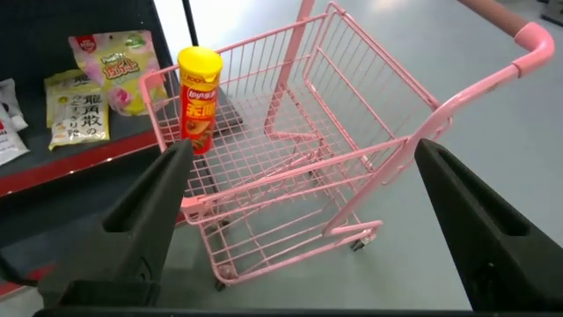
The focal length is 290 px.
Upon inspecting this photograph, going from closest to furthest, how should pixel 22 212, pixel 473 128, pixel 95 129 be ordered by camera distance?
pixel 95 129
pixel 22 212
pixel 473 128

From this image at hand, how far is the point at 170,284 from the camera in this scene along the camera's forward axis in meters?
1.044

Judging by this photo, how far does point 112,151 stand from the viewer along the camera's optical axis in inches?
29.08

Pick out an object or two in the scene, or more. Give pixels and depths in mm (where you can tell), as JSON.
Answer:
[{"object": "red can", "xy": [198, 99], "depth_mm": 484}, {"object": "cart", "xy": [369, 158]}]

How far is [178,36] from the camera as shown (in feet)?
5.737

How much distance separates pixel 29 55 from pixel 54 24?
0.367 ft

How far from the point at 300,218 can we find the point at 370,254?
292 mm

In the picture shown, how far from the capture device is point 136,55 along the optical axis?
0.673 meters

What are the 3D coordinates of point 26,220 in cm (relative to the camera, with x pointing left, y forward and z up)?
(88.4, 100.8, -20.5)

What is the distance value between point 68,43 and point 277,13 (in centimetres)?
152.9

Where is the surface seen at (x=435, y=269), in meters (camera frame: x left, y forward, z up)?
(-0.565, 1.073, -0.397)

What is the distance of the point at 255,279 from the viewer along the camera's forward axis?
3.420 feet

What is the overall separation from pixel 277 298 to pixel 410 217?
2.015 feet

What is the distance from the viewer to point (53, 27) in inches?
29.35

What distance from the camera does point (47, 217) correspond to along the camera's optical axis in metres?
1.015

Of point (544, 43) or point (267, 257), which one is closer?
point (544, 43)

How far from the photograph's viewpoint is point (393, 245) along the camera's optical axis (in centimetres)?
111.5

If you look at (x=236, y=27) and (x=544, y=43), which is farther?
(x=236, y=27)
